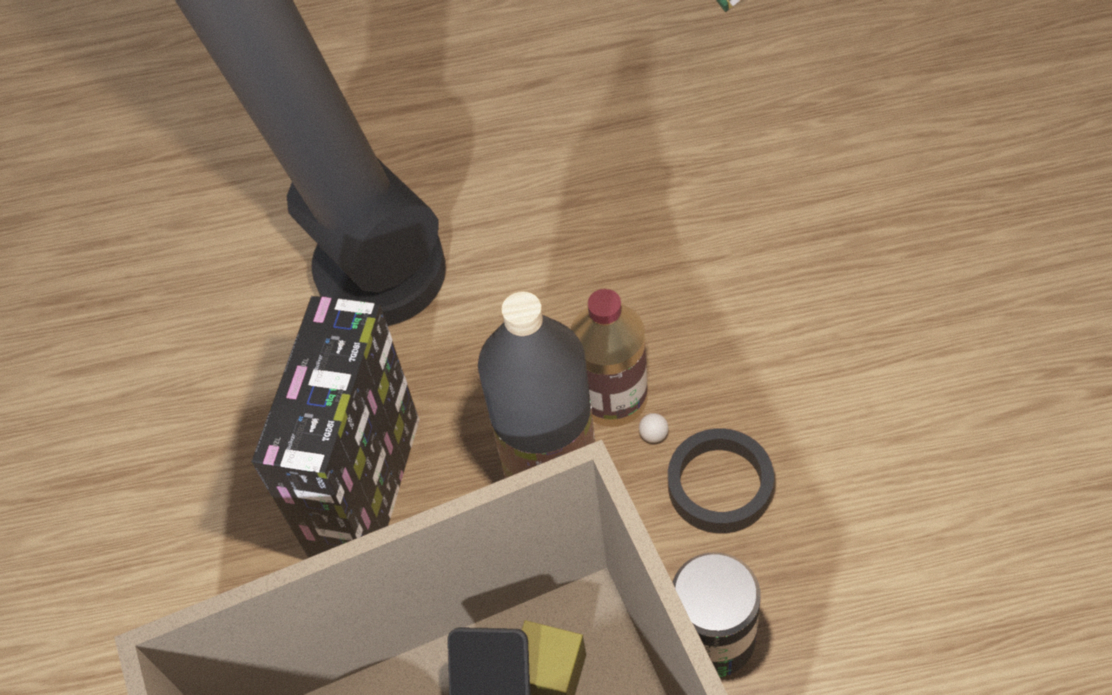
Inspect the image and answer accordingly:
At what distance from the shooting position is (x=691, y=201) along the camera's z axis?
1.473 metres

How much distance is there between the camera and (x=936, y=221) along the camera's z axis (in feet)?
4.696

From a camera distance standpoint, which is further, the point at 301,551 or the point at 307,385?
the point at 301,551

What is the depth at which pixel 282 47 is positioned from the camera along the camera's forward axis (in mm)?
1092

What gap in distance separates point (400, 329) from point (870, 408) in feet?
1.587

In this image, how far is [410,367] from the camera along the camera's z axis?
1388mm

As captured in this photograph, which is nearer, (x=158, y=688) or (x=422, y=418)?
(x=158, y=688)

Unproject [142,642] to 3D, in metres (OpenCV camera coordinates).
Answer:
(-0.310, 0.221, 1.018)

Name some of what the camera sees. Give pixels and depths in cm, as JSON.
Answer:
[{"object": "bottle", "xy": [534, 387], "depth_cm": 107.3}]

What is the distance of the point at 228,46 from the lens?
1.071 meters

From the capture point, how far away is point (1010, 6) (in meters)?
1.586

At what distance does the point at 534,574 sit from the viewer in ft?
3.937

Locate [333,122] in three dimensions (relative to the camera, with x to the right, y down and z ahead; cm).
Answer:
(-19.5, -19.8, 119.1)

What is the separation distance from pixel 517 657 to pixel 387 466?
0.790ft

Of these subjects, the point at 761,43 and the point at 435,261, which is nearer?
the point at 435,261

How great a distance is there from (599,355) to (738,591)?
0.822 ft

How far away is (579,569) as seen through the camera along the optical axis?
1230 mm

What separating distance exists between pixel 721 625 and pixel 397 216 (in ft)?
1.636
